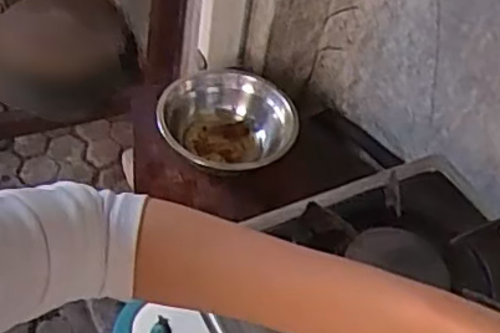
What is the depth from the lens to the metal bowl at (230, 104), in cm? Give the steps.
Edge pixels: (156, 120), (299, 120)
Physical span across the line of sight ≈ 20.2 cm
Span in pixels = 299 - 156 = 143 px
Focal length ≈ 710 px
Distance = focal length * physical span / span in pixels = 710 * 20.2 / 143 = 100.3 cm
